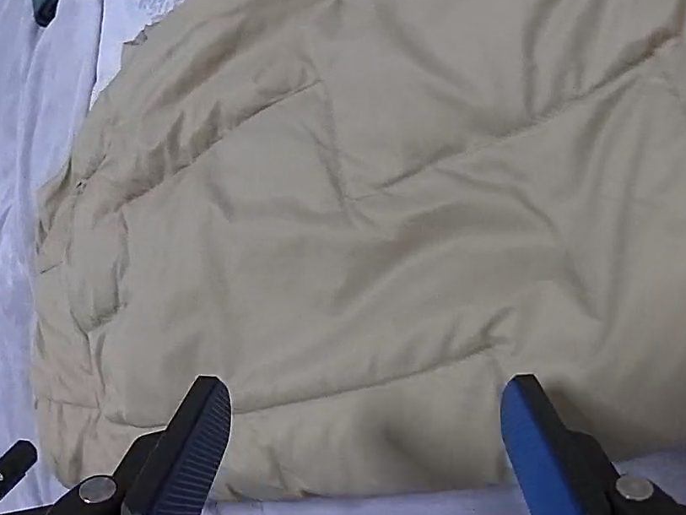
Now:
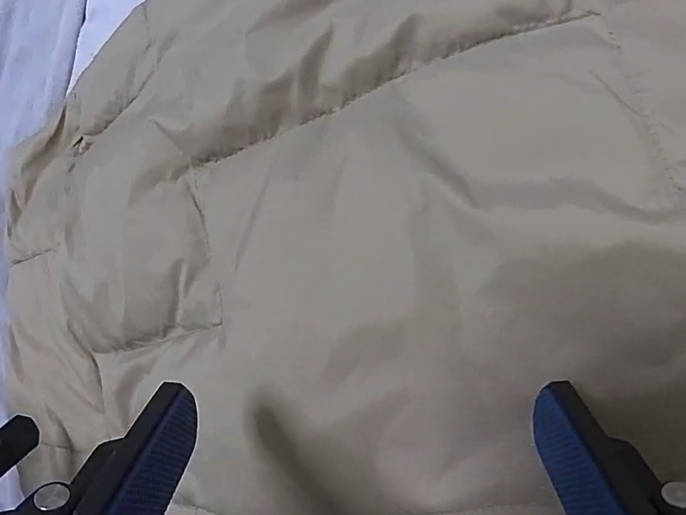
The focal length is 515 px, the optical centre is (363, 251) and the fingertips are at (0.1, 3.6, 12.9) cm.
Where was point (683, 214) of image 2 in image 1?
[344, 214]
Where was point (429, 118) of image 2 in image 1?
[224, 166]
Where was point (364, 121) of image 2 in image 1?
[194, 171]
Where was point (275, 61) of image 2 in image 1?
[154, 136]
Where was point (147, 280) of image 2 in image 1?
[102, 277]
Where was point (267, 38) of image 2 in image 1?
[153, 121]
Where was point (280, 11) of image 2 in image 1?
[159, 102]
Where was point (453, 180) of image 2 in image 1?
[224, 205]
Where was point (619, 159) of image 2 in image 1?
[310, 182]
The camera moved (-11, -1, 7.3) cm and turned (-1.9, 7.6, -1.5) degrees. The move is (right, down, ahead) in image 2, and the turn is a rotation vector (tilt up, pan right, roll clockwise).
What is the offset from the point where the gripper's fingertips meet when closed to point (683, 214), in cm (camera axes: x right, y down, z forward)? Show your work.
Match in image 1: (344, 214)
Lens distortion: too large to triangulate
Estimated depth ≈ 11.0 cm
Right of the camera ≈ 8.0 cm
Down from the camera ≈ -0.9 cm
Offset = (right, down, depth) − fingertips = (8.0, -0.9, 11.0) − (0.1, 3.6, 12.9) = (7.9, -4.5, -1.9) cm
Is that point where the fingertips would close? no
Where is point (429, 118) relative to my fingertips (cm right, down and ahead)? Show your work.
Match in image 1: (224, 166)
Lens distortion: small
Without the rotation = (224, 166) rotated by (1.9, -7.6, 1.5) degrees = (149, 139)
Disparity in x = 149 − 429 = -280 px
Pixels from centre = 149 − 363 = -214 px
Depth = (focal length × move right − pixels from centre × move ahead) ÷ disparity = (515 × (-11) − (-214) × 7.3) ÷ (-280) = (-5665 − (-1562.2)) ÷ (-280) = -4102.8 ÷ (-280) = 14.7 cm
Right of the camera = (x − centre x) × depth ÷ focal length = (429 − 363) × 14.7 ÷ 515 = 1.9 cm
Down from the camera = (y − centre y) × depth ÷ focal length = (118 − 251) × 14.7 ÷ 515 = -3.8 cm
Offset = (right, down, depth) − fingertips = (1.9, -3.8, 14.7) − (0.1, 3.6, 12.9) = (1.8, -7.4, 1.8) cm
Is that point where the fingertips would close? no
